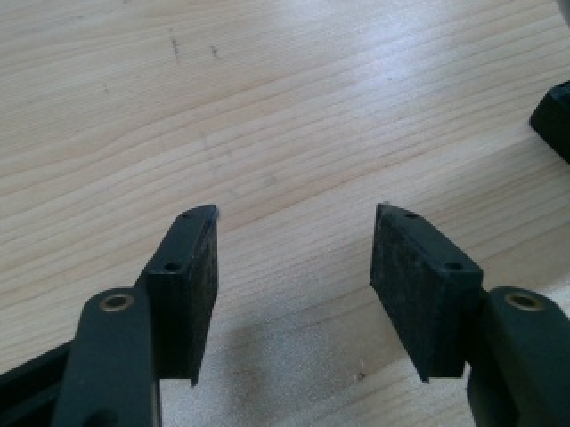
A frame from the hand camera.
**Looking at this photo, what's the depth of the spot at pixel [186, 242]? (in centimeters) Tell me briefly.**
The camera is separated from the spot at pixel [186, 242] by 8.1 cm.

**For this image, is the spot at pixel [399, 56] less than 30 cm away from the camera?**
yes

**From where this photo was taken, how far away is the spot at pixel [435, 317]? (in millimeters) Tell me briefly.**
From where the picture was taken, the spot at pixel [435, 317] is about 75 mm away.

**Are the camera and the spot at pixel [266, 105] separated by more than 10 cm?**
yes

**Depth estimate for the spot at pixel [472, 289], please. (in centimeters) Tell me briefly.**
Along the camera's viewing axis, the spot at pixel [472, 289] is 7.2 cm out.

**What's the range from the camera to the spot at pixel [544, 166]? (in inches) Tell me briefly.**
The spot at pixel [544, 166] appears at a camera distance of 6.1 in.

